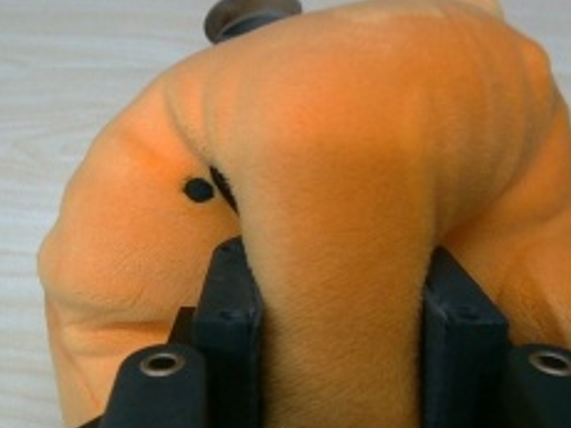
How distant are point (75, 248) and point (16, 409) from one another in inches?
4.32

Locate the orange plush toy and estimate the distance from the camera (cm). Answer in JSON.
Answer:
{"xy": [349, 169], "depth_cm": 7.9}

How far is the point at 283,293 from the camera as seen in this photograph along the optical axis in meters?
0.08

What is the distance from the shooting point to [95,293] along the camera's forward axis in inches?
3.88

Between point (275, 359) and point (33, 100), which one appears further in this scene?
point (33, 100)

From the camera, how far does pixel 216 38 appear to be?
274 mm

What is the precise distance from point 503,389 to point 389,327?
1.7 centimetres

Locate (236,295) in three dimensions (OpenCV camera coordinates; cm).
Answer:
(-0.7, 1.2, 7.9)

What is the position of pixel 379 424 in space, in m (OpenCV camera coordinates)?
(0.014, 0.031, 0.079)

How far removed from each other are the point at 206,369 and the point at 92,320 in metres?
0.04

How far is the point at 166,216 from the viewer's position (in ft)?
0.33

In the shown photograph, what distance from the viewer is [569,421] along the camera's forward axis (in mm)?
58

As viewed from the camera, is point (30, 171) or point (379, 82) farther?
point (30, 171)

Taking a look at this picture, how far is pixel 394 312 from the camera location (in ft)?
0.26

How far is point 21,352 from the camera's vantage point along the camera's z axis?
0.19m

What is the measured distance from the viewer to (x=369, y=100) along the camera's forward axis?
0.265 ft

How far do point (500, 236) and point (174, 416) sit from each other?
0.07 m
